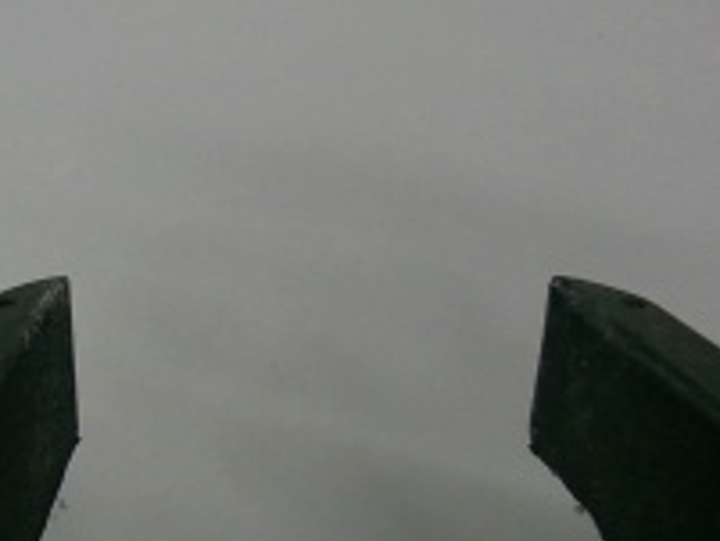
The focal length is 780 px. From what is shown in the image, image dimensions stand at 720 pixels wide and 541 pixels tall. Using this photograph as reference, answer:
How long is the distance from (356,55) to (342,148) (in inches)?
1.26

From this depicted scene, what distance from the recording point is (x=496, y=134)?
0.18m

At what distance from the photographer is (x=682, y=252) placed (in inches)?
6.60

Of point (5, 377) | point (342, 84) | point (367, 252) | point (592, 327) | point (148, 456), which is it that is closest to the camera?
point (5, 377)

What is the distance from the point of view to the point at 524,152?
180 mm

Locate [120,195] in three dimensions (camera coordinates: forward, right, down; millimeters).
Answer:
(159, -51, -16)

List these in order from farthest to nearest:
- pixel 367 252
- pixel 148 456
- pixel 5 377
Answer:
1. pixel 367 252
2. pixel 148 456
3. pixel 5 377

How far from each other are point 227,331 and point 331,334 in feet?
0.06

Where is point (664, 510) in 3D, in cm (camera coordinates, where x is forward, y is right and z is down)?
(8.1, 2.9, 2.3)

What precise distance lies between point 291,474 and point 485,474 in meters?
0.03

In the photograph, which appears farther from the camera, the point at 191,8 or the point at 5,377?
the point at 191,8

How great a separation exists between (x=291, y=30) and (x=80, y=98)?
0.06 m

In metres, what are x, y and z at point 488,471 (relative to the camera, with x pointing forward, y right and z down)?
(0.135, 0.021, 0.034)

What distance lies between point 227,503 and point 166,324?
0.04 metres

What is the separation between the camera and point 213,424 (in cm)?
13.2

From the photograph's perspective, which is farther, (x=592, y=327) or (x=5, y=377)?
(x=592, y=327)

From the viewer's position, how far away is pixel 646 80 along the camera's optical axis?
0.20m

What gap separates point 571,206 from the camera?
0.17 metres

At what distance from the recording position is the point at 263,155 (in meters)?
0.17

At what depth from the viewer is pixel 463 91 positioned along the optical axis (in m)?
0.19

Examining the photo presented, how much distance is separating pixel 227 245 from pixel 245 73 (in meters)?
0.05

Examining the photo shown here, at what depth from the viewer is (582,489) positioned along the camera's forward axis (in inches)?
3.74

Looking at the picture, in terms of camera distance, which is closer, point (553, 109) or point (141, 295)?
point (141, 295)
